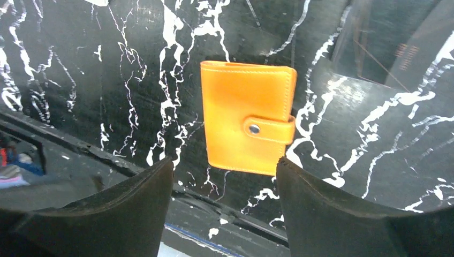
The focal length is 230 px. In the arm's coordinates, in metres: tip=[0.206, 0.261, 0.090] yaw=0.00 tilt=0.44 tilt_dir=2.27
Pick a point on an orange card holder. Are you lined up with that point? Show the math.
Orange card holder: at (248, 90)
Going straight down, the gripper lands at: (244, 118)
Gap right in the image ≈ 0.001 m
Gap up in the image ≈ 0.025 m
Image right, in the arm's axes = (cos(yaw), sin(yaw)) = (cos(0.00), sin(0.00)) = (1.000, 0.000)
Image up, in the arm's axes = (-sin(yaw), cos(yaw)) = (0.000, 1.000)
Move = gap right × image right + gap up × image up = 0.001 × (1.000, 0.000) + 0.025 × (0.000, 1.000) = (0.001, 0.025) m
Target = tip + move = (0.206, 0.261) + (0.001, 0.025) = (0.207, 0.286) m
Distance to move = √(0.001² + 0.025²) = 0.025 m
Lined up (within 0.02 m)? 0.025 ≥ 0.02, so no
